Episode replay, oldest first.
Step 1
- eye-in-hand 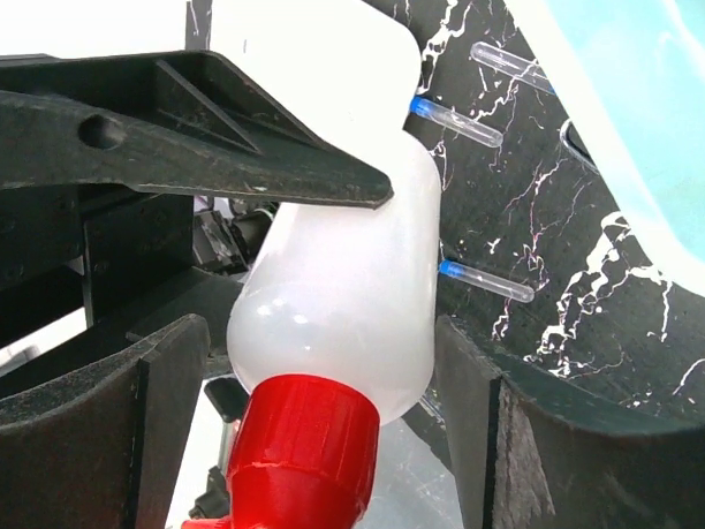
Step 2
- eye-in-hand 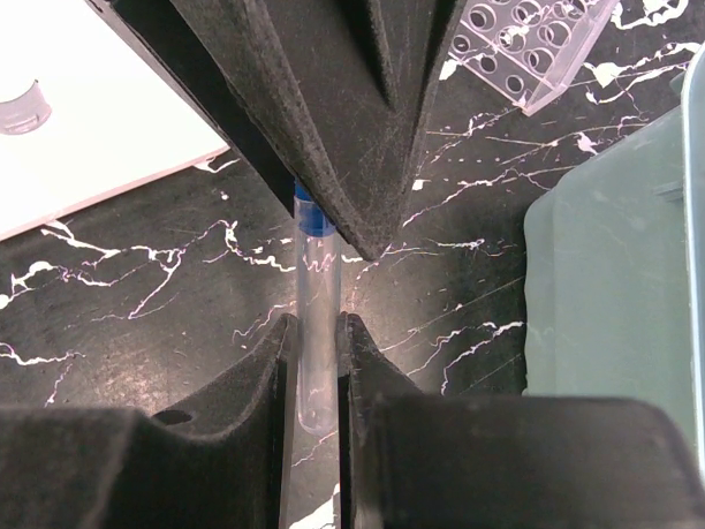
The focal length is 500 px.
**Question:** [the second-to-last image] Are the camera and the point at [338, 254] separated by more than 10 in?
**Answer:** No

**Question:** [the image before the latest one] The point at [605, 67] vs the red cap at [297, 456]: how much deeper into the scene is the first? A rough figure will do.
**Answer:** About 3 in.

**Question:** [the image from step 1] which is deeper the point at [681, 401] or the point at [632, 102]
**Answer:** The point at [681, 401], I'd say.

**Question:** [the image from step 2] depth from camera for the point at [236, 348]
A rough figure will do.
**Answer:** The camera is 10 in from the point at [236, 348].

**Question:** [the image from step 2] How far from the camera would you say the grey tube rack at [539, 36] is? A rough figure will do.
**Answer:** Somewhere near 11 in.

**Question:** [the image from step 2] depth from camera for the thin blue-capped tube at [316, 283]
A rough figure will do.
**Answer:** Somewhere near 5 in.

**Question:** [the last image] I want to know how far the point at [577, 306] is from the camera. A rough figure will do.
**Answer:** 9 in, roughly.

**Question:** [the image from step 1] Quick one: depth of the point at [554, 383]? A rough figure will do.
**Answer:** Around 4 in.

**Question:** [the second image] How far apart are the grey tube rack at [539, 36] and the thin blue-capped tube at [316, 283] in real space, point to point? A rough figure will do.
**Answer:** Just about 9 in.

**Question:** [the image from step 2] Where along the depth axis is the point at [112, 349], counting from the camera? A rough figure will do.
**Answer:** Approximately 9 in.

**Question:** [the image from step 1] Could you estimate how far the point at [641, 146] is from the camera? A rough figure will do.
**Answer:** It's 7 in away.

